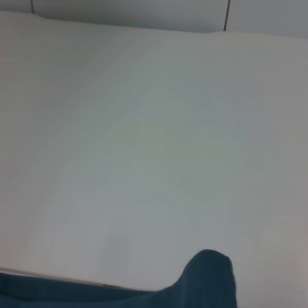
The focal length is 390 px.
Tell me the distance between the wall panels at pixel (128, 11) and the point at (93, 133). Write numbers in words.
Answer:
Thirty-seven centimetres.
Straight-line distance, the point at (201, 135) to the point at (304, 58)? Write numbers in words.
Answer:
Thirty-one centimetres.
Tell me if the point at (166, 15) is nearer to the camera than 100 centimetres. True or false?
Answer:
True.
